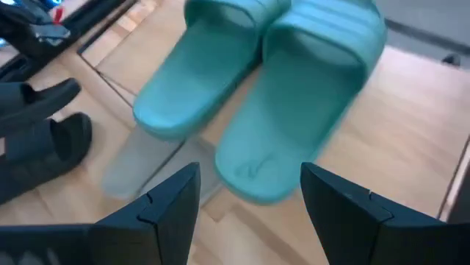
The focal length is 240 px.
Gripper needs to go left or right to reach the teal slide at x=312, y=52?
right
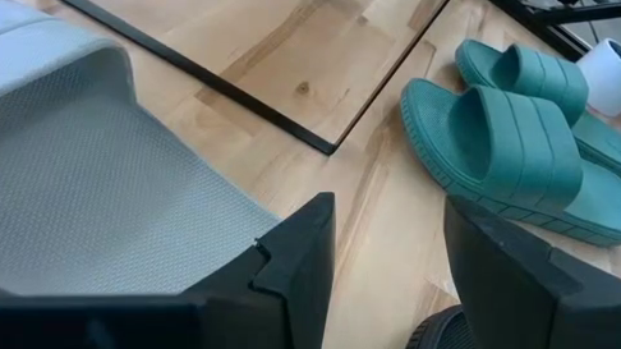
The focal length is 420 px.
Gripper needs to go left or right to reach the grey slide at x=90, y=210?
left
